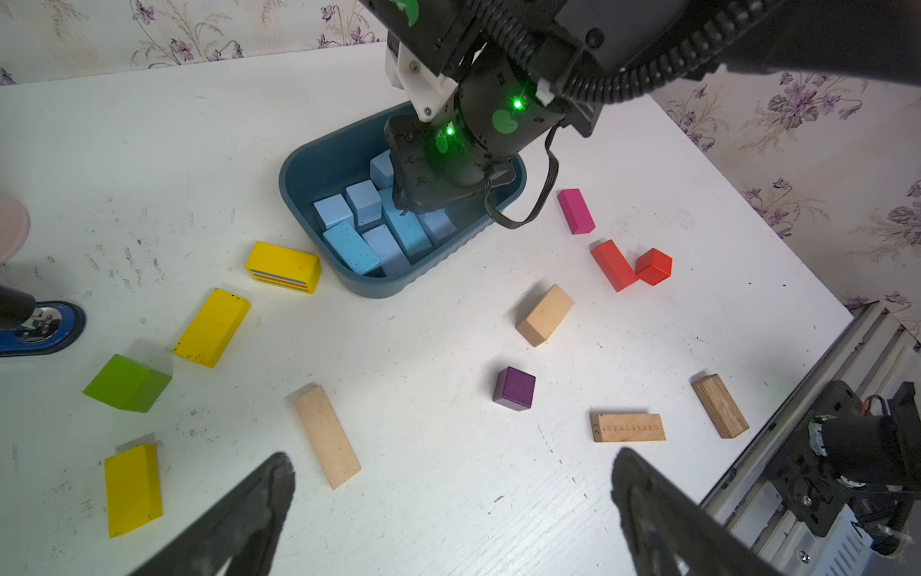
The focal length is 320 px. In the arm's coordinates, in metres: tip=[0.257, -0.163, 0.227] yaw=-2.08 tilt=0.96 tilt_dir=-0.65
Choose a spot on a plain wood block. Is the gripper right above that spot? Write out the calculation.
Plain wood block: at (331, 445)
Where the gripper would land: (406, 464)
Offset right in the picture ~ -0.063 m
Offset up in the picture ~ 0.014 m
Picture right, in the arm's axes = (cos(yaw), sin(yaw)) = (cos(-2.08), sin(-2.08)) = (-0.487, -0.873)
Picture up, in the arm's axes = (-sin(yaw), cos(yaw)) = (0.873, -0.487)
Move = offset right * picture right + offset up * picture up = -0.063 * (-0.487, -0.873) + 0.014 * (0.873, -0.487) = (0.043, 0.048) m
New position = tip + move = (0.257, -0.163) + (0.043, 0.048) = (0.300, -0.115) m
Distance to move = sqrt(0.043**2 + 0.048**2) = 0.064 m
Lined up (within 0.02 m)? 0.064 >= 0.02, so no
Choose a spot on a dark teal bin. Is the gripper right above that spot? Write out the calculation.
Dark teal bin: at (327, 164)
Where the gripper would land: (406, 464)
Offset right in the picture ~ -0.104 m
Offset up in the picture ~ 0.266 m
Picture right, in the arm's axes = (cos(yaw), sin(yaw)) = (cos(-2.08), sin(-2.08)) = (-0.487, -0.873)
Picture up, in the arm's axes = (-sin(yaw), cos(yaw)) = (0.873, -0.487)
Move = offset right * picture right + offset up * picture up = -0.104 * (-0.487, -0.873) + 0.266 * (0.873, -0.487) = (0.283, -0.039) m
New position = tip + move = (0.257, -0.163) + (0.283, -0.039) = (0.540, -0.202) m
Distance to move = sqrt(0.283**2 + (-0.039)**2) = 0.286 m
Lined up (within 0.02 m)? 0.286 >= 0.02, so no
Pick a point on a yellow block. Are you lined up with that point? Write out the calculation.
Yellow block: at (209, 332)
Where the gripper would land: (406, 464)
Offset right in the picture ~ -0.177 m
Offset up in the picture ~ 0.095 m
Picture right, in the arm's axes = (cos(yaw), sin(yaw)) = (cos(-2.08), sin(-2.08)) = (-0.487, -0.873)
Picture up, in the arm's axes = (-sin(yaw), cos(yaw)) = (0.873, -0.487)
Move = offset right * picture right + offset up * picture up = -0.177 * (-0.487, -0.873) + 0.095 * (0.873, -0.487) = (0.169, 0.108) m
New position = tip + move = (0.257, -0.163) + (0.169, 0.108) = (0.426, -0.055) m
Distance to move = sqrt(0.169**2 + 0.108**2) = 0.201 m
Lined up (within 0.02 m)? 0.201 >= 0.02, so no
